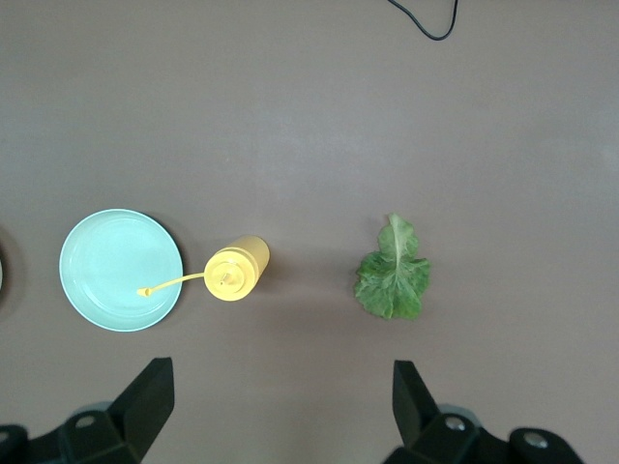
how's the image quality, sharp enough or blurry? It's reasonably sharp and evenly lit, with soft shadows.
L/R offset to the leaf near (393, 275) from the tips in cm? right: 14.3 centimetres
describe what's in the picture A plate, a yellow pump-style dispenser and a green lettuce leaf sit on a plain grey surface, with black gripper parts at the bottom edge and a dark cable at the top.
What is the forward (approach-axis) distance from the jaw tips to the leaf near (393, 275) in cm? 42.2 centimetres
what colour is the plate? light turquoise
